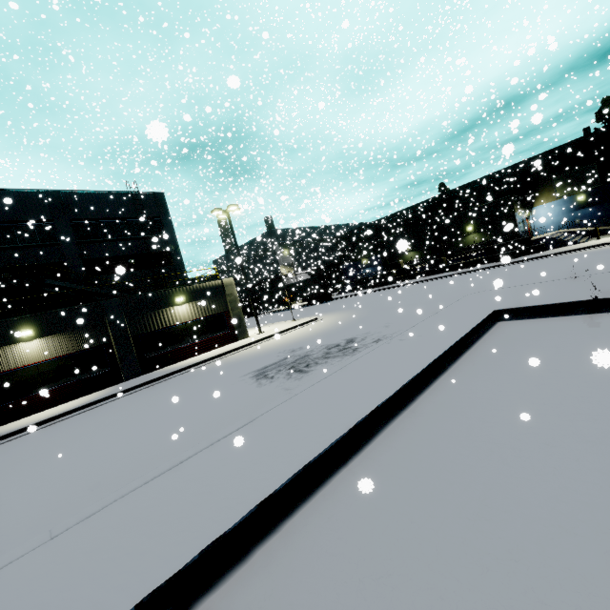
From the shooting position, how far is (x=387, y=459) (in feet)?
16.4

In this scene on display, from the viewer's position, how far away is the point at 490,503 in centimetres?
365

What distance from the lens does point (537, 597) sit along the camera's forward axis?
8.57 feet

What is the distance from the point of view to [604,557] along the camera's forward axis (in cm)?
279

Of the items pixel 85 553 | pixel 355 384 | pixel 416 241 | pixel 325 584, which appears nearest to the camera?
pixel 325 584

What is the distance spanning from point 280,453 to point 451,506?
2629 millimetres

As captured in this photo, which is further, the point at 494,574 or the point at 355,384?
the point at 355,384

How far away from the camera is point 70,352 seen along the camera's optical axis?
16.8 meters

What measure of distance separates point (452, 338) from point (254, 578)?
7.82 m

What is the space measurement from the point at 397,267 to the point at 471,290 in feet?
70.9

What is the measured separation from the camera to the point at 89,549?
13.3 ft

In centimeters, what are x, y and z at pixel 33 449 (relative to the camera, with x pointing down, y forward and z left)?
(483, 1020, 906)

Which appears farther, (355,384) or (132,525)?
(355,384)

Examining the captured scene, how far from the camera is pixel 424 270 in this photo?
3878cm

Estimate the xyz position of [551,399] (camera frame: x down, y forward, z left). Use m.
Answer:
(1.71, 5.48, -4.43)

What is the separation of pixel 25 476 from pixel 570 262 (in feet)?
93.1

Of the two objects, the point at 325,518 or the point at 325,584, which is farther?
the point at 325,518

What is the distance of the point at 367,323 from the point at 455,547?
14317 millimetres

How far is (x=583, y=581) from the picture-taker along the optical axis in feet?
8.65

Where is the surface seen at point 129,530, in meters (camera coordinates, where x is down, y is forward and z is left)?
(3.11, 4.21, 2.43)

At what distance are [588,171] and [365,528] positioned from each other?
46.4 m

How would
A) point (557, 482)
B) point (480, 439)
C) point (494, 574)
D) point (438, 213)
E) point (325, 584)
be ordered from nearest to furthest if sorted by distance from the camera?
point (494, 574), point (325, 584), point (557, 482), point (480, 439), point (438, 213)

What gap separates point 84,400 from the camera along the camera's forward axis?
15.2 m
